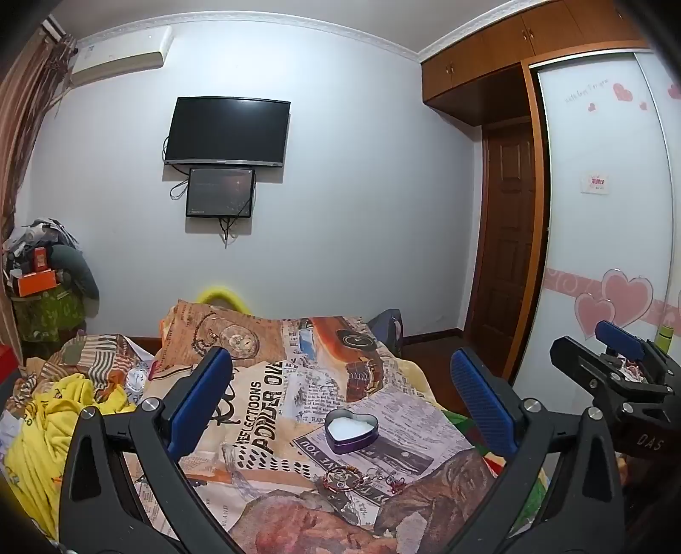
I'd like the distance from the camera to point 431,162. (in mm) Around 1878mm
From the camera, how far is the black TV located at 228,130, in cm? Around 125.5cm
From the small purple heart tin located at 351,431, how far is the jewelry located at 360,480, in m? Around 0.115m
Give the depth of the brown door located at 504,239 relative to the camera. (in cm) Around 183.5cm
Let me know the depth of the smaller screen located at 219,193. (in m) Around 1.317m
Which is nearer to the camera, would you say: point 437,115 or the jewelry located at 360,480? The jewelry located at 360,480
